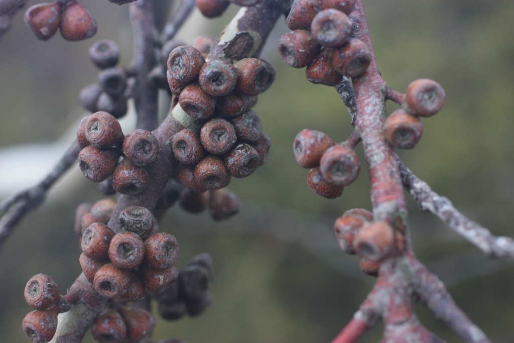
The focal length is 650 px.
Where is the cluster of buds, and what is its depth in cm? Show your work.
Position in the image: (217, 118)
Edges: (215, 59), (220, 188)
Size in the image = sqrt((220 - 215)^2 + (188 - 59)^2) = 129 px
True size ≈ 2.7 cm
Distance = focal length * true size / size in the image = 650 * 2.7 / 129 = 13.6 cm
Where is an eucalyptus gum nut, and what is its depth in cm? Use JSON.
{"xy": [331, 27], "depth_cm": 12.4}
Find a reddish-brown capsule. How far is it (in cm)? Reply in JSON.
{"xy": [298, 48], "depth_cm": 13.2}
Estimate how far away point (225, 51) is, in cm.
14.8
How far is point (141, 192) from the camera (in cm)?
14.4
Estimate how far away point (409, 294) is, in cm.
11.4
